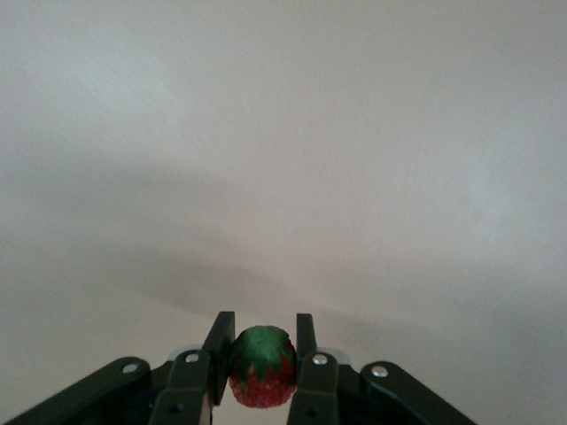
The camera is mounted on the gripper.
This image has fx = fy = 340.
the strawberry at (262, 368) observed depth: 12.9 centimeters
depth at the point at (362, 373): 11.0 centimeters
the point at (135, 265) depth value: 24.9 centimeters
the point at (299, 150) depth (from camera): 23.5 centimeters
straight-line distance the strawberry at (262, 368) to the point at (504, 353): 20.2 centimeters
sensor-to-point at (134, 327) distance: 25.3 centimeters
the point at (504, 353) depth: 24.1 centimeters
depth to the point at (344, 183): 23.5 centimeters
